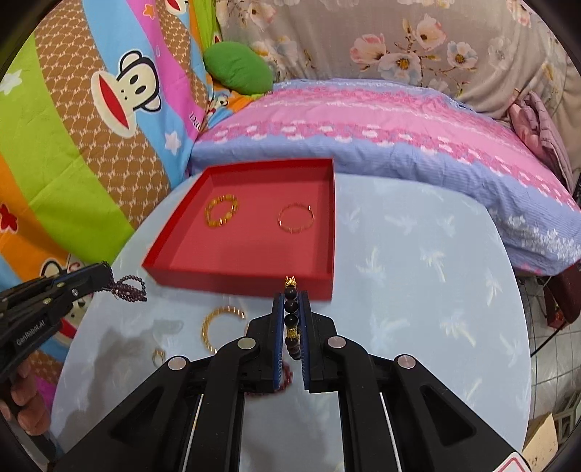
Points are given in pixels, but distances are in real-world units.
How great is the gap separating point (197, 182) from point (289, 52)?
0.976 meters

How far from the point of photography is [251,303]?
251 millimetres

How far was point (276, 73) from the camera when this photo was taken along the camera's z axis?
909mm

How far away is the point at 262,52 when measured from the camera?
0.790 metres

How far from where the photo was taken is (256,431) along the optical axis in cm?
15.6

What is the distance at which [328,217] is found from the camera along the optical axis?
1.081ft

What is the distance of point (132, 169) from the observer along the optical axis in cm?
35.4

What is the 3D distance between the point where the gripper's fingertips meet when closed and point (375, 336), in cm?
12.9

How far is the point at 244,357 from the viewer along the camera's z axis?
0.067m

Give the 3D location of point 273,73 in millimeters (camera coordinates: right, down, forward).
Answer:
(-90, -863, 893)

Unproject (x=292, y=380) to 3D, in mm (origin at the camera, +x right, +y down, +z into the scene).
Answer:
(1, 131, 189)

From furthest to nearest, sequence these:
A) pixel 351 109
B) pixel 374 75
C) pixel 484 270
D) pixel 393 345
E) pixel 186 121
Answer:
pixel 374 75 > pixel 351 109 > pixel 186 121 > pixel 484 270 > pixel 393 345

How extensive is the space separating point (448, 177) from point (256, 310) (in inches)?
16.95

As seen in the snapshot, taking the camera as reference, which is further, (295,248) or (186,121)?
(186,121)

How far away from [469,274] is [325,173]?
11.28 inches

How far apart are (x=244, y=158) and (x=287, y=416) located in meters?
0.493

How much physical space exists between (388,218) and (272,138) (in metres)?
0.317

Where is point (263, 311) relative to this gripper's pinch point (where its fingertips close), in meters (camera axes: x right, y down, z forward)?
(-0.033, 0.039, 0.114)

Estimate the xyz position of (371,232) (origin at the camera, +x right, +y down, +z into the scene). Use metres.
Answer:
(0.111, -0.016, 0.300)

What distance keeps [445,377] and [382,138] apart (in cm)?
46.5

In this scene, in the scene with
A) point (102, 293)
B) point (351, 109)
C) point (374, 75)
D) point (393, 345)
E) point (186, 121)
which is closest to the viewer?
point (393, 345)

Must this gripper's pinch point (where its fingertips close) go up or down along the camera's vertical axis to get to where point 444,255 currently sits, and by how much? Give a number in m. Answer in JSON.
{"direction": "up", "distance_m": 0.022}

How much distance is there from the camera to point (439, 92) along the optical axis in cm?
68.9

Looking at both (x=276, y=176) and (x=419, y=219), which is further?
(x=276, y=176)

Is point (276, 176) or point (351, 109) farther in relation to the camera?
point (351, 109)

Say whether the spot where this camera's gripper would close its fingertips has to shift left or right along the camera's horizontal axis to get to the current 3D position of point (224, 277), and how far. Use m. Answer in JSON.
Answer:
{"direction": "left", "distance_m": 0.071}

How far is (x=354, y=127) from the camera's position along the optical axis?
48.3cm
